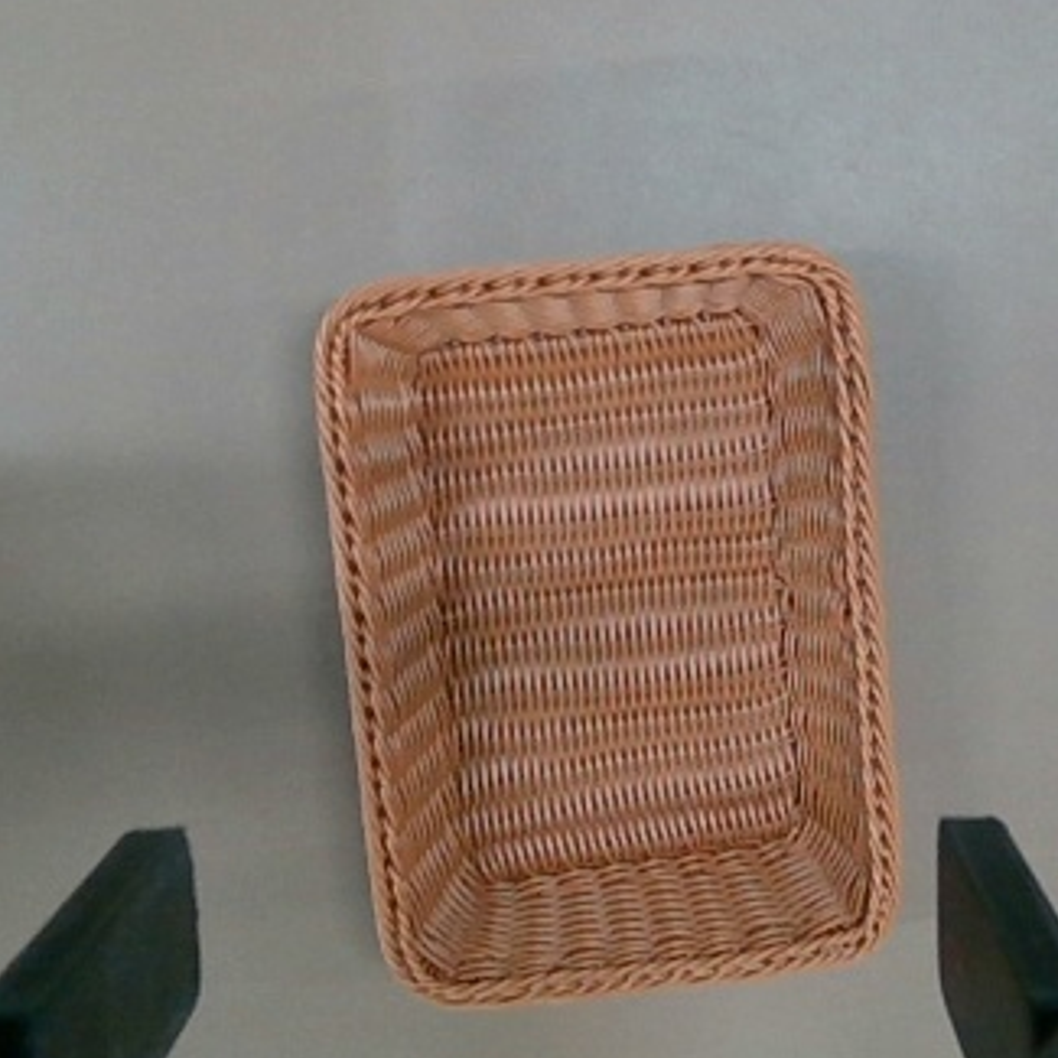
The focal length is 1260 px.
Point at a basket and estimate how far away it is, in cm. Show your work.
Location: (603, 486)
Endpoints: (579, 264), (655, 983)
Apparent size = sqrt((655 - 579)^2 + (983 - 264)^2) = 723 px
Real size ≈ 33.9 cm
Depth = focal length * real size / apparent size = 1260 * 33.9 / 723 = 59.1 cm
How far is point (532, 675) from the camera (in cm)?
63.3
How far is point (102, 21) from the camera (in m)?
0.599
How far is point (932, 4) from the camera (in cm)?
60.9
